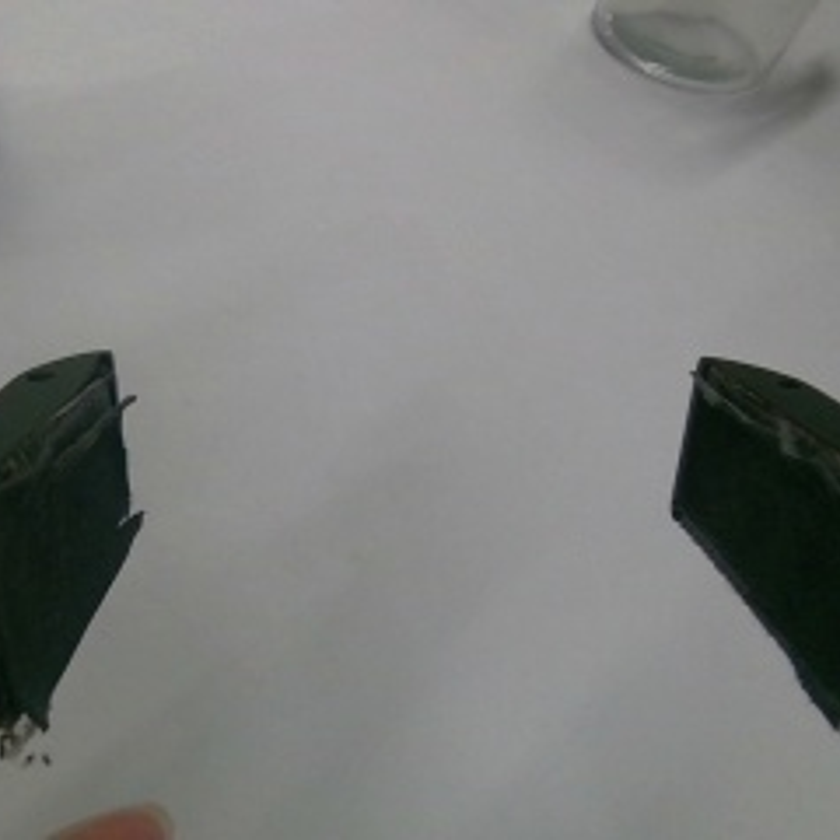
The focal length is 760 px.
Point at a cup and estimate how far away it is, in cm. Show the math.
Location: (705, 43)
Edges: (607, 47), (785, 47)
Size in the image = 785 - 607 = 178 px
True size ~ 7.3 cm
Depth = focal length * true size / size in the image = 760 * 7.3 / 178 = 31.2 cm
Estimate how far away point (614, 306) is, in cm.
23.5
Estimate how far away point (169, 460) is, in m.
0.182
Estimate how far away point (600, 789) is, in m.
0.153
